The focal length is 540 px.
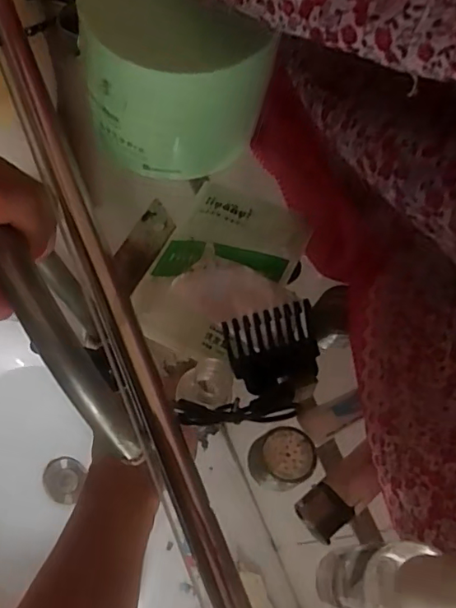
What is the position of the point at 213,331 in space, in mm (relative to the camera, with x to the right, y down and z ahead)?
(-7, 14, 240)

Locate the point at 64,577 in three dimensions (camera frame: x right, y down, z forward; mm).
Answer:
(-103, 174, 306)

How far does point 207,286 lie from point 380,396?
0.09 meters

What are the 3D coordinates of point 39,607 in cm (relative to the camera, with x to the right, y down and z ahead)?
(-11.5, 18.7, 29.0)

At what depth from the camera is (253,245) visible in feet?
0.86

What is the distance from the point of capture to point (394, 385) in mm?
210

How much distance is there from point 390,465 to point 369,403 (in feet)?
0.08

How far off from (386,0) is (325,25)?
0.71 inches

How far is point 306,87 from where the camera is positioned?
0.23 metres

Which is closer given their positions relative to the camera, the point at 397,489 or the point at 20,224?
the point at 397,489

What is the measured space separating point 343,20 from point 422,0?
0.071ft

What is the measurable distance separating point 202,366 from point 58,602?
189 millimetres

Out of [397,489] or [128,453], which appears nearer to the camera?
[397,489]

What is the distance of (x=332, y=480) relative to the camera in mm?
213

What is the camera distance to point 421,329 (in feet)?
0.71

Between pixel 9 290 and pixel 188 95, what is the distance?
127mm

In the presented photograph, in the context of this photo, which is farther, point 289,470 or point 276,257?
point 276,257

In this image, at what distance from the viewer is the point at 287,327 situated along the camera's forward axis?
9.61 inches

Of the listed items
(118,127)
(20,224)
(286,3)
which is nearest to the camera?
(286,3)

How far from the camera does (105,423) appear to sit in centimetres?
27.2

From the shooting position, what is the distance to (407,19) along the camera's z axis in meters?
0.15

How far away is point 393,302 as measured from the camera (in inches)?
8.75

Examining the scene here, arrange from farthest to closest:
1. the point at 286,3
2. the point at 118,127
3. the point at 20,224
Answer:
the point at 20,224 → the point at 118,127 → the point at 286,3
